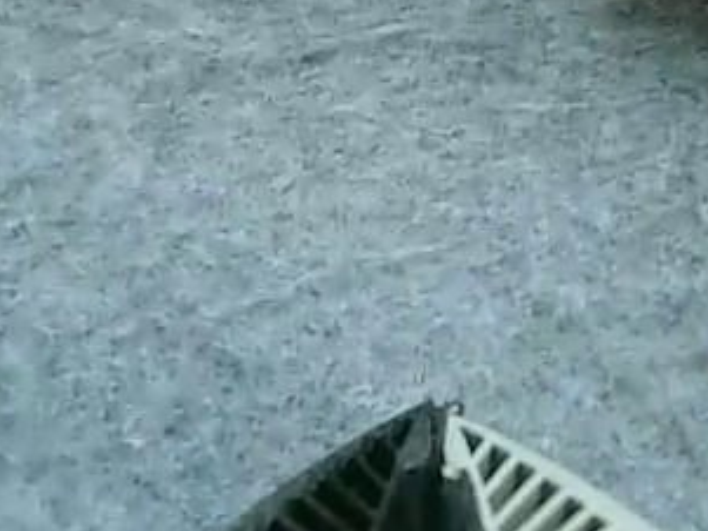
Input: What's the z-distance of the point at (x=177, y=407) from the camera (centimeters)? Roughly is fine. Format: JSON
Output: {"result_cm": 18}
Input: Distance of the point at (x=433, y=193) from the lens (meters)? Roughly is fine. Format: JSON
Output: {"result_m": 0.19}
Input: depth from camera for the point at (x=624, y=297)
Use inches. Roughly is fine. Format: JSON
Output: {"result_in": 7}
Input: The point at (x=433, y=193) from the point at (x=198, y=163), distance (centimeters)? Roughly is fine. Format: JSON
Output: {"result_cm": 4}
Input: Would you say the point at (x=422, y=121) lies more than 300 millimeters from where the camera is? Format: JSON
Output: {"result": false}
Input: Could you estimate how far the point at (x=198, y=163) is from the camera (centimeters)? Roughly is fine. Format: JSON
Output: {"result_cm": 19}
